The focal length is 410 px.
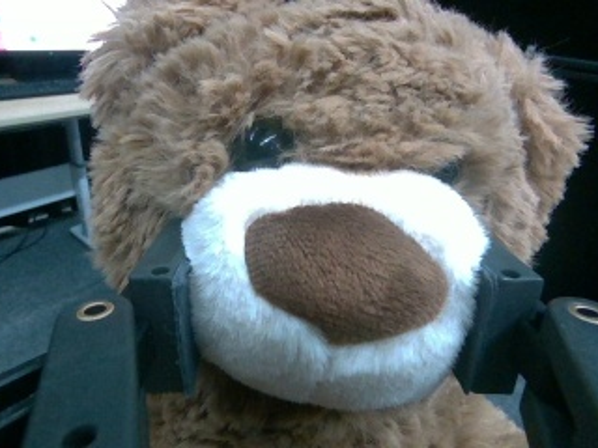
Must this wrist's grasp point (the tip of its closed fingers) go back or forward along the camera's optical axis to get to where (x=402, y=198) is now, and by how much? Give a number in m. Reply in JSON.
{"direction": "back", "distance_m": 0.028}

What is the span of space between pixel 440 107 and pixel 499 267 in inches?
1.41

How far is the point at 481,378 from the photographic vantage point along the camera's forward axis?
8.3cm

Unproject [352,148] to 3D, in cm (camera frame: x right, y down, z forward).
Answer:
(1.1, -1.6, 8.6)

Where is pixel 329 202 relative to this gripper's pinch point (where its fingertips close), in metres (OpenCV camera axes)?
(0.002, -0.006, -0.029)

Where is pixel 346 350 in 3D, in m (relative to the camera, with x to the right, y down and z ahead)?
(0.009, 0.023, 0.075)

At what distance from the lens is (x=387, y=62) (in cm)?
8.8

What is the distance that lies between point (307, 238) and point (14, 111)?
1.366 m

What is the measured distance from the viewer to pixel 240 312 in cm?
7.6

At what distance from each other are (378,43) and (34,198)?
1882 millimetres

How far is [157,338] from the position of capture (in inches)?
2.97

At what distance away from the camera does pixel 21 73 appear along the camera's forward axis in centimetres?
141.5

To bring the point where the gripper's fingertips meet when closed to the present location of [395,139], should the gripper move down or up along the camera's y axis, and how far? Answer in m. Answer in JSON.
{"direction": "up", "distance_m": 0.020}

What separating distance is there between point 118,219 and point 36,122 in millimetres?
1272

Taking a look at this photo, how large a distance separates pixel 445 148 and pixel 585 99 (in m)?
1.106

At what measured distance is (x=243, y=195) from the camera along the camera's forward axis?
0.085m

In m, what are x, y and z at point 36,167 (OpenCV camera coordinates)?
(-1.136, -0.247, 1.690)

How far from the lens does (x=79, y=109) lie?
1207mm

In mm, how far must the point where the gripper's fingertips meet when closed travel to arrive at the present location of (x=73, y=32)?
1679

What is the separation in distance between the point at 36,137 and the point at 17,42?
438mm

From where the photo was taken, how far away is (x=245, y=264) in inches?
3.10

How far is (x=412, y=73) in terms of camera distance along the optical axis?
3.49 inches
